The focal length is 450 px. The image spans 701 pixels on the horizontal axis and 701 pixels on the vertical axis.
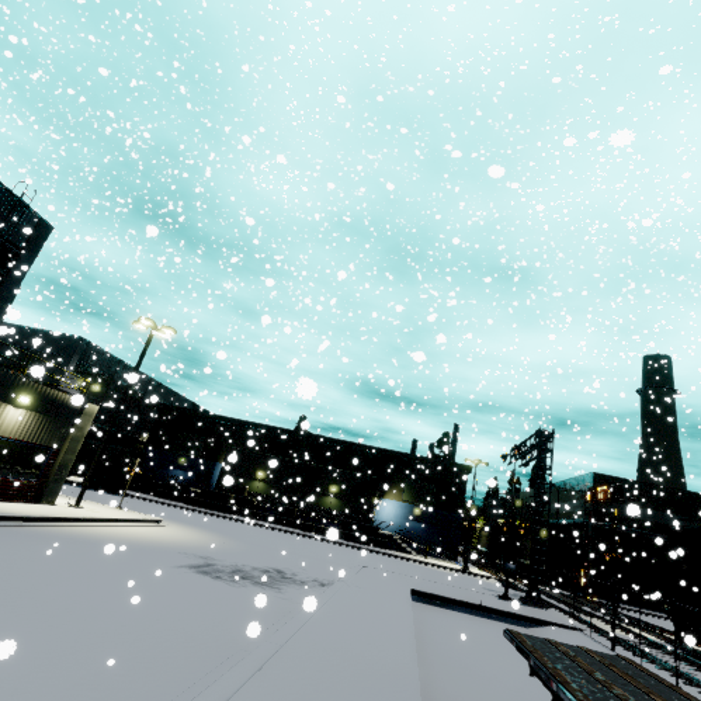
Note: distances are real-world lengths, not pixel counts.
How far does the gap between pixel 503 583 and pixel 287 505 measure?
27.5m

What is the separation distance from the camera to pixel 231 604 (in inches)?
472

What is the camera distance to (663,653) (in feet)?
54.8

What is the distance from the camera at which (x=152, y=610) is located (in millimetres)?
10144

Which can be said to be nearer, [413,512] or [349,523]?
[349,523]

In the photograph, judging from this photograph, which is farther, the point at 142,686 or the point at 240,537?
the point at 240,537

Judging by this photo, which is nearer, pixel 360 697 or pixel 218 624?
pixel 360 697

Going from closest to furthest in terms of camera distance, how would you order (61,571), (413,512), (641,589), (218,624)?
1. (218,624)
2. (61,571)
3. (641,589)
4. (413,512)

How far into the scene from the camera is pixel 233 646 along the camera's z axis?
8.85 metres

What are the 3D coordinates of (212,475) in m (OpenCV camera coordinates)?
(-16.71, 15.46, 58.22)

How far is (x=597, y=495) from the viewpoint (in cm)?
3708

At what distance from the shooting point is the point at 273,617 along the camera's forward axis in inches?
455

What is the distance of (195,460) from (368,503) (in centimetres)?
2489

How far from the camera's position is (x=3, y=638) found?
23.9 feet

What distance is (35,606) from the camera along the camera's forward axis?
8.98 meters

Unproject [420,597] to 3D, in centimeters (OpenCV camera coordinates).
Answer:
(342, 1157, 2136)

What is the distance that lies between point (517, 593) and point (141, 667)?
29232mm

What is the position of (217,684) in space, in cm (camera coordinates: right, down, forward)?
(-170, 436, 623)

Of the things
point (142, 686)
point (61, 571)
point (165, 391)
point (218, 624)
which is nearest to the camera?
point (142, 686)

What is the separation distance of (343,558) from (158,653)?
23.7 metres

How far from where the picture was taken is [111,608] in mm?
9696

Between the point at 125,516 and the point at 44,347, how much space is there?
40597 mm

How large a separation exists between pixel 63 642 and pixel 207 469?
178ft
